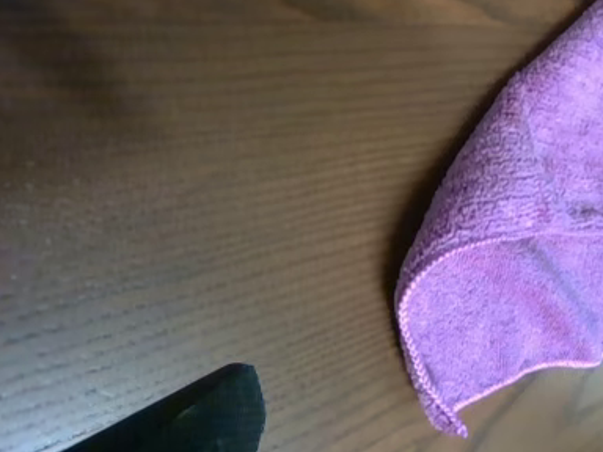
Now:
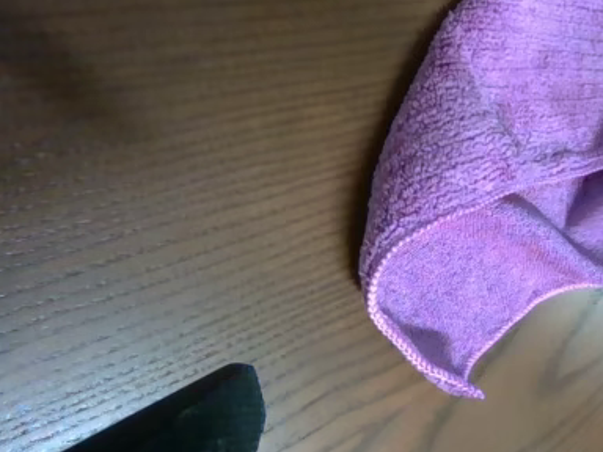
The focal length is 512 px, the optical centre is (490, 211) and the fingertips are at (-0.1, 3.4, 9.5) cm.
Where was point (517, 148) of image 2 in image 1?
[556, 197]
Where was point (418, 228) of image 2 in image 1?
[470, 242]
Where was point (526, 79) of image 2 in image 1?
[568, 141]
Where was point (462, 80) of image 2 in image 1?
[522, 129]
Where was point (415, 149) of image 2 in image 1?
[477, 176]
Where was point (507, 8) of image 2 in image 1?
[564, 79]
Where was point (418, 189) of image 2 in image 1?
[476, 209]
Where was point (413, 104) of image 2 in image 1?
[479, 140]
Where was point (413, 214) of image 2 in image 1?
[468, 229]
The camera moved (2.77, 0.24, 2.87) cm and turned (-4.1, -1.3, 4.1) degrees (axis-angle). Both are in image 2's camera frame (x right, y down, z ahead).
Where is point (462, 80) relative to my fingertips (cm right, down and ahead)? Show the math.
Match in image 1: (522, 129)
Lens distortion: small
Corrected for the turn = (522, 129) rotated by (4.1, 1.3, -4.1) degrees = (527, 88)
Shift in x = 527 - 462 = 65 px
Pixels from centre = 527 - 490 = 37 px
Depth = (focal length * move right - pixels from centre * move ahead) / shift = (512 * 2.77 - 37 * 2.87) / 65 = (1418.24 - 106.19) / 65 = 1312.05 / 65 = 20.2 cm
Right of the camera = (x - centre x) * depth / focal length = (462 - 490) * 20.2 / 512 = -1.1 cm
Down from the camera = (y - centre y) * depth / focal length = (80 - 211) * 20.2 / 512 = -5.2 cm
Offset = (right, down, depth) - fingertips = (-1.1, -5.2, 20.2) - (-0.1, 3.4, 9.5) = (-1.0, -8.6, 10.7) cm
Would closing now pinch that exact spot? no
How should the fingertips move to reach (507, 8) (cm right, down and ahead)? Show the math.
Match in image 1: (564, 79)
Lens distortion: small
Corrected for the turn = (564, 79) rotated by (4.1, 1.3, -4.1) degrees = (566, 33)
Shift in x = 566 - 507 = 59 px
Pixels from centre = 566 - 490 = 76 px
Depth = (focal length * move right - pixels from centre * move ahead) / shift = (512 * 2.77 - 76 * 2.87) / 59 = (1418.24 - 218.12) / 59 = 1200.12 / 59 = 20.3 cm
Right of the camera = (x - centre x) * depth / focal length = (507 - 490) * 20.3 / 512 = 0.7 cm
Down from the camera = (y - centre y) * depth / focal length = (8 - 211) * 20.3 / 512 = -8.0 cm
Offset = (right, down, depth) - fingertips = (0.7, -8.0, 20.3) - (-0.1, 3.4, 9.5) = (0.8, -11.4, 10.8) cm
Would closing now pinch that exact spot? no
